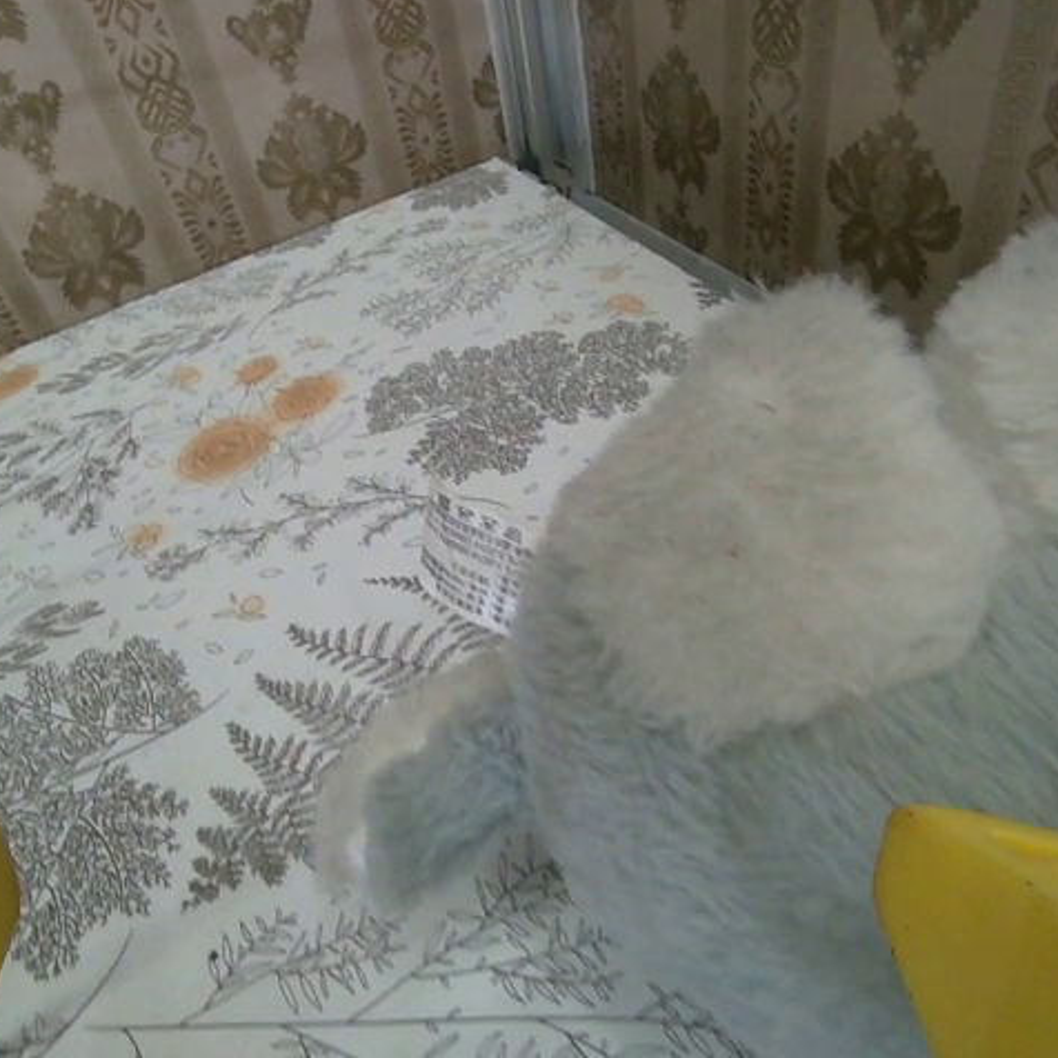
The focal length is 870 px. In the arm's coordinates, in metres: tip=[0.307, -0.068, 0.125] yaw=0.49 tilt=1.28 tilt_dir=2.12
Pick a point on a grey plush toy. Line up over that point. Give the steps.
Grey plush toy: pixel (830, 592)
Going straight down, the gripper lands: below the image
Error right in the image ~ 0.051 m
Error up in the image ~ 0.033 m
Image right, in the arm's axes = (cos(yaw), sin(yaw)) = (cos(0.49), sin(0.49)) = (0.882, 0.471)
Image up, in the arm's axes = (-sin(yaw), cos(yaw)) = (-0.471, 0.882)
Move = error right * image right + error up * image up = 0.051 * (0.882, 0.471) + 0.033 * (-0.471, 0.882) = (0.029, 0.053) m
Target = tip + move = (0.307, -0.068) + (0.029, 0.053) = (0.336, -0.015) m
Length of the move = sqrt(0.029**2 + 0.053**2) = 0.060 m
Already lined up (within 0.02 m)? 0.060 >= 0.02, so no
